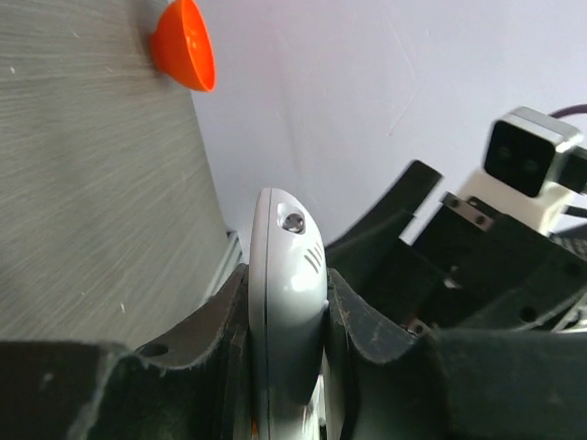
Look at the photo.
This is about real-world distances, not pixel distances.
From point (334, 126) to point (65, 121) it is 45 centimeters.
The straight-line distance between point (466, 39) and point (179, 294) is 56 centimeters.
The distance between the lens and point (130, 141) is 40 centimeters.
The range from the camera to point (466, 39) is 61 centimeters.
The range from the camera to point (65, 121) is 30 centimeters.
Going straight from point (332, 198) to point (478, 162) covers 26 centimeters.
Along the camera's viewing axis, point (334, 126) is 67 centimeters out.
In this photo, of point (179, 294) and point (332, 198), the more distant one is point (332, 198).
